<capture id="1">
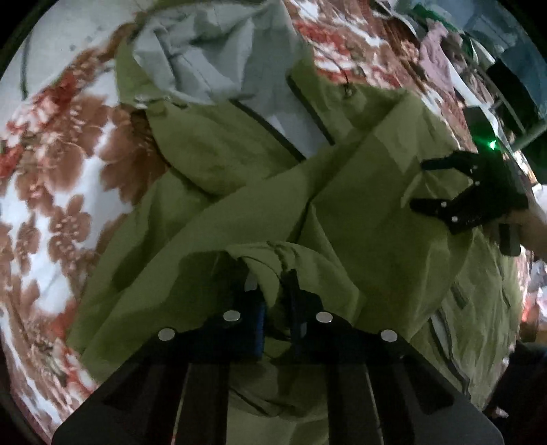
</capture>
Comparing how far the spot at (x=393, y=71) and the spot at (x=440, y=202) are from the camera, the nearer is the spot at (x=440, y=202).
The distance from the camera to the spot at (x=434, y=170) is 218 millimeters.
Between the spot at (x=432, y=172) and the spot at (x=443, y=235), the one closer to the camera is the spot at (x=443, y=235).
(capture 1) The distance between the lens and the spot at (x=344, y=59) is 327 millimeters.
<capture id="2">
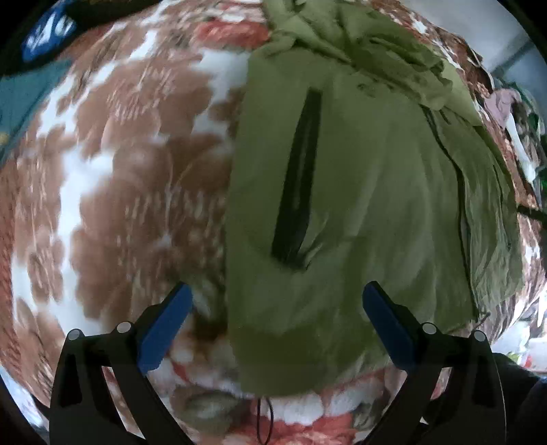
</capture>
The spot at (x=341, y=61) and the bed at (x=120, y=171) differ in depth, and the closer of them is the bed at (x=120, y=171).
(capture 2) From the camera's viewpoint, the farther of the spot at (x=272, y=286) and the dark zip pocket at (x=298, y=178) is the dark zip pocket at (x=298, y=178).
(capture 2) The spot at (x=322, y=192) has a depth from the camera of 177 millimeters.
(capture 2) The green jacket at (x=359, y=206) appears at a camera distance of 183 millimeters.
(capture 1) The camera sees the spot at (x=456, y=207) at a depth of 146 millimeters.
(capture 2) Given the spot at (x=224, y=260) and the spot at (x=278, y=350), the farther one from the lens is the spot at (x=224, y=260).
